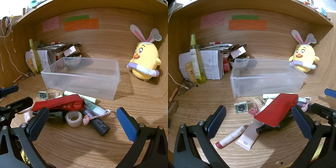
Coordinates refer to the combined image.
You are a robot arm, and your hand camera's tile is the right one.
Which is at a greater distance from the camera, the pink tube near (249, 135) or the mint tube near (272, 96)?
I'd go with the mint tube.
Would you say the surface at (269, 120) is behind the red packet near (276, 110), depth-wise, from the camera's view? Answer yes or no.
no
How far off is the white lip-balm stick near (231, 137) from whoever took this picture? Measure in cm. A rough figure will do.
I'd say 14 cm.
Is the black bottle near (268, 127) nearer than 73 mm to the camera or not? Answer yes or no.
no
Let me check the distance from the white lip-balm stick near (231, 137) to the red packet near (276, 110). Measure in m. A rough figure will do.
Just about 0.12 m.
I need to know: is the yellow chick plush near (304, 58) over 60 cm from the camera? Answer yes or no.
no
